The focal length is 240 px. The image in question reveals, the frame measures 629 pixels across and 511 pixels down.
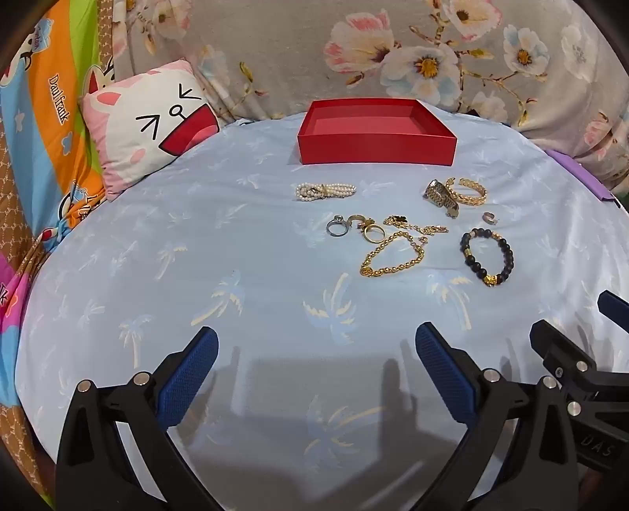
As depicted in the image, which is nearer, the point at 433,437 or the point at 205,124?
the point at 433,437

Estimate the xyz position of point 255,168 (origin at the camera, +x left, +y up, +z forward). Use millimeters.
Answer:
(95, 137, 361)

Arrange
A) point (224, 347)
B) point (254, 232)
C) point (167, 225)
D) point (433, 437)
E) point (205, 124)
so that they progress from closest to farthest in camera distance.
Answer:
point (433, 437)
point (224, 347)
point (254, 232)
point (167, 225)
point (205, 124)

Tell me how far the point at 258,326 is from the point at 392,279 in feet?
0.336

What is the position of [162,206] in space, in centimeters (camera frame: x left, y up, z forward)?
(23.1, 7.4, 31.0)

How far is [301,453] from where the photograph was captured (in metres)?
0.094

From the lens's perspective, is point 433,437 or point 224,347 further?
point 224,347

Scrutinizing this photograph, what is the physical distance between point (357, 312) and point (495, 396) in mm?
110

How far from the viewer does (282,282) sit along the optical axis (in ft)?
0.602

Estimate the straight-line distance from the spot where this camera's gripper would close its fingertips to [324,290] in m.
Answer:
0.045

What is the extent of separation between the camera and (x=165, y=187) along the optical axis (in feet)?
1.207

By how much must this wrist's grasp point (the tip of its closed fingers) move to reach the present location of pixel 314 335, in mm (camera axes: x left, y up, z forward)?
(0, -17, 17)

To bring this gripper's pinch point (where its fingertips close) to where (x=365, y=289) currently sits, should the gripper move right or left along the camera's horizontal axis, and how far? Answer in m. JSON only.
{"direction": "right", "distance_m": 0.037}

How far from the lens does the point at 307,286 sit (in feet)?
0.584

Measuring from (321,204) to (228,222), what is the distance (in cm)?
10.5

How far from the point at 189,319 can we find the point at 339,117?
517 millimetres

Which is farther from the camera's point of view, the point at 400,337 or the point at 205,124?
the point at 205,124

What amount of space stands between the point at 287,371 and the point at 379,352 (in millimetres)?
56

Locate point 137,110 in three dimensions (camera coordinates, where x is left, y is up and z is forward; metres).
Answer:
(0.420, 0.340, 0.377)

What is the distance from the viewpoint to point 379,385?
0.118 meters

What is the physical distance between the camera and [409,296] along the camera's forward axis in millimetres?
160

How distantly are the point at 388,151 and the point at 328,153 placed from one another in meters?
0.089

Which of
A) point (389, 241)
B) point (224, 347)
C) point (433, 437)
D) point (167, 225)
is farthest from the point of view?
point (167, 225)

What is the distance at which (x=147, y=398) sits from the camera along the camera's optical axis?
2.13 inches

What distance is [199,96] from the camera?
496 mm

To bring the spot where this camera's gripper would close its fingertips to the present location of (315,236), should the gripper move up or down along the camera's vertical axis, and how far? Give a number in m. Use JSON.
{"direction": "up", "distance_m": 0.051}

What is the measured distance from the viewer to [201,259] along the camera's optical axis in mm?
212
